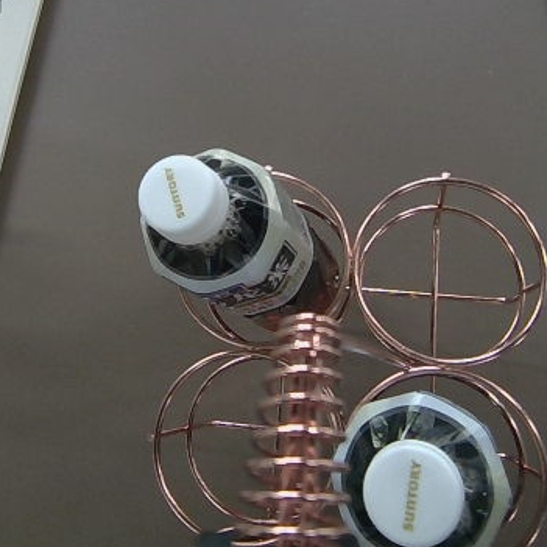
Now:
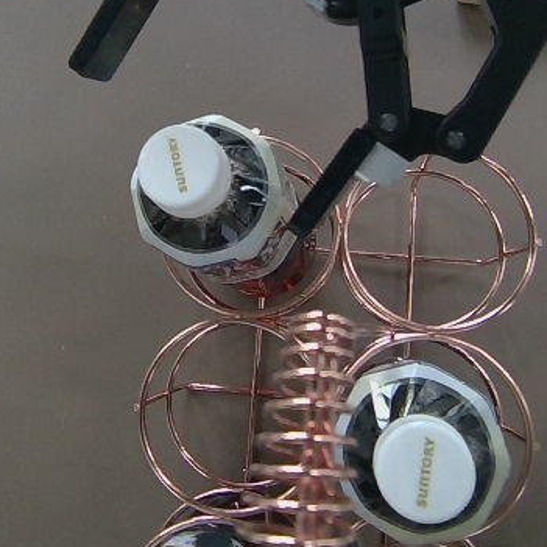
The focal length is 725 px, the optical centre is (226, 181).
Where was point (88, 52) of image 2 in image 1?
moved
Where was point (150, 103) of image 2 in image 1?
[271, 43]
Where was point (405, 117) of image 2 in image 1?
moved
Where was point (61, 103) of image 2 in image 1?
[193, 37]
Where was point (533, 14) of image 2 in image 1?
moved
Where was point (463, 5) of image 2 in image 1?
out of view
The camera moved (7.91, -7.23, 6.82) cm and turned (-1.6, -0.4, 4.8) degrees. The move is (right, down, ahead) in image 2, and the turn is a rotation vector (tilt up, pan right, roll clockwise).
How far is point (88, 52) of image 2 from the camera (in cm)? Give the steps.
Match in image 1: it moved, so can't triangulate
Depth by eye: about 22.9 cm
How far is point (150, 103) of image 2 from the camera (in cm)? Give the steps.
Match in image 1: (271, 43)
Lens distortion: small
Without the rotation = (271, 43) rotated by (1.6, 0.4, -4.8) degrees = (264, 18)
Shift in x = 264 - 150 = 114 px
Pixels from centre = 264 - 226 = 38 px
Depth = (focal length * move right - pixels from centre * move ahead) / shift = (725 * 7.91 - 38 * 6.82) / 114 = (5734.75 - 259.16) / 114 = 5475.59 / 114 = 48.0 cm
